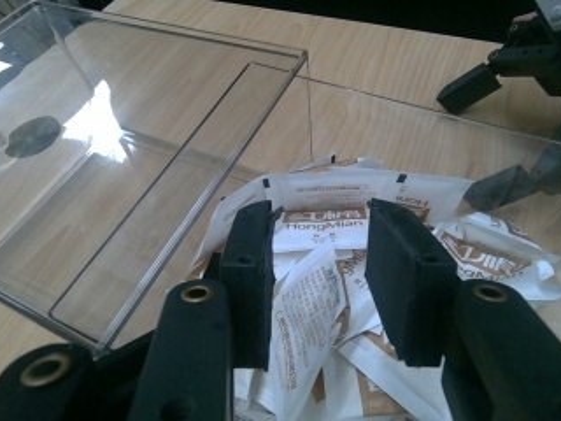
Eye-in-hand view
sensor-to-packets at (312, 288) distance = 15.5 cm.
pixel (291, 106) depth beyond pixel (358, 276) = 2.7 cm.
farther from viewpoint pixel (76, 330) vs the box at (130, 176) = The box at (130, 176).
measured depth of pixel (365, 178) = 18.5 cm.
